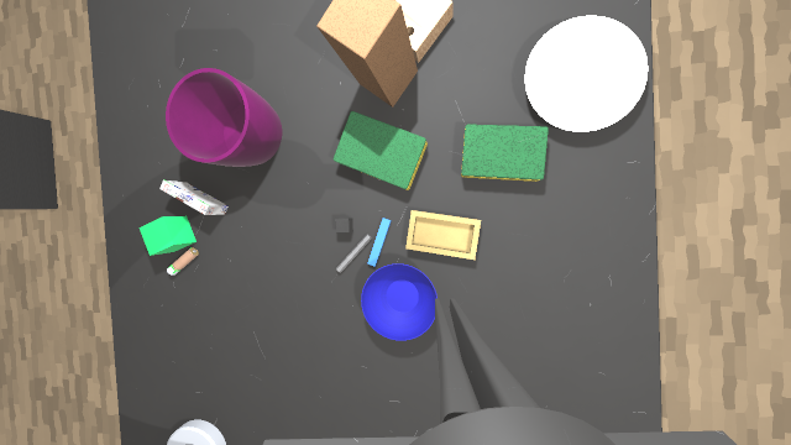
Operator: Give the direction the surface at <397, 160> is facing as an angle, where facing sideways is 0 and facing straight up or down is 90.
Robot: 90 degrees
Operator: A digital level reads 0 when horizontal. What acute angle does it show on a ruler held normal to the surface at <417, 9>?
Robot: 90 degrees
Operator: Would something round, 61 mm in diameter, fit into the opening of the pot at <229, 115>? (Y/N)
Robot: Y
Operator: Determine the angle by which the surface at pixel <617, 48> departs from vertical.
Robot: 51 degrees
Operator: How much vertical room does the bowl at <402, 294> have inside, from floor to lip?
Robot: 31 mm
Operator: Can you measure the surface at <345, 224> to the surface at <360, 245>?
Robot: 35 mm
